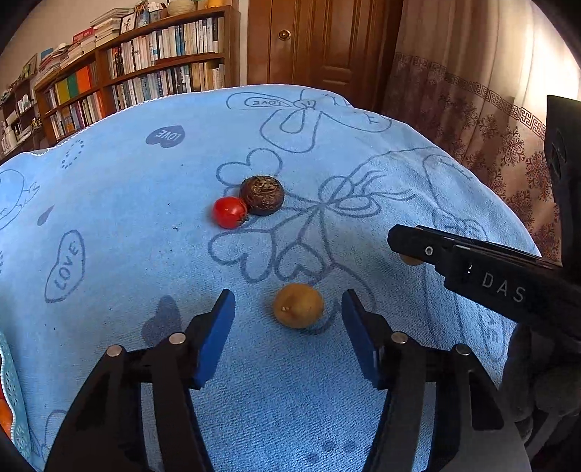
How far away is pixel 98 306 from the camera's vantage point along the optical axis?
4.67 inches

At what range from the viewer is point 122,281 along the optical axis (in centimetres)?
13.6

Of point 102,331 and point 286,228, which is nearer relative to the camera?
point 102,331

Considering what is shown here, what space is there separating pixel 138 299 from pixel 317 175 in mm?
204

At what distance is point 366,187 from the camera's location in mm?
232

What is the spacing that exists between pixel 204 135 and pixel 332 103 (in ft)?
0.871

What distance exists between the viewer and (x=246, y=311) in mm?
137

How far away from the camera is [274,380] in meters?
0.109

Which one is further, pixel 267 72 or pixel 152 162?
pixel 267 72

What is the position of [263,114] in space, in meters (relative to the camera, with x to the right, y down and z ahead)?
(-0.044, -0.202, 0.338)

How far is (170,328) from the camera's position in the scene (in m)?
0.121

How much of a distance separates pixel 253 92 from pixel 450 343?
0.506m

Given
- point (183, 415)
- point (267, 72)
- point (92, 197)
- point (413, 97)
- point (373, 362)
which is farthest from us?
point (267, 72)

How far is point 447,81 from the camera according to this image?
0.632m

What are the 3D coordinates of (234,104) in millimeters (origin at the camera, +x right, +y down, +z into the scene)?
(-104, -249, 371)

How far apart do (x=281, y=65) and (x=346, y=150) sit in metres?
1.158

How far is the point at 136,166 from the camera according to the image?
227 millimetres

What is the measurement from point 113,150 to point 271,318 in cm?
34.3

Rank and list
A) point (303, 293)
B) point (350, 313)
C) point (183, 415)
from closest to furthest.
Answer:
point (183, 415) < point (350, 313) < point (303, 293)

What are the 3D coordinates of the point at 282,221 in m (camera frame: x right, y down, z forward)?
(-0.007, -0.012, 0.189)

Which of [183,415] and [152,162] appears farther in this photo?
[152,162]

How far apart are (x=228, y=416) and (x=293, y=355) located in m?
0.054

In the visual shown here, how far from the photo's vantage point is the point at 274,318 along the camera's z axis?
5.31 inches
